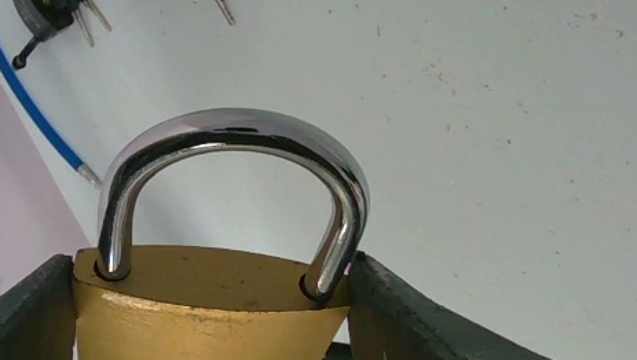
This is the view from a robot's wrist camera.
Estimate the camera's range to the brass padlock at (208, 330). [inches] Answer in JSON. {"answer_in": 5.0}
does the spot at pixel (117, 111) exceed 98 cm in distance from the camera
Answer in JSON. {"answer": false}
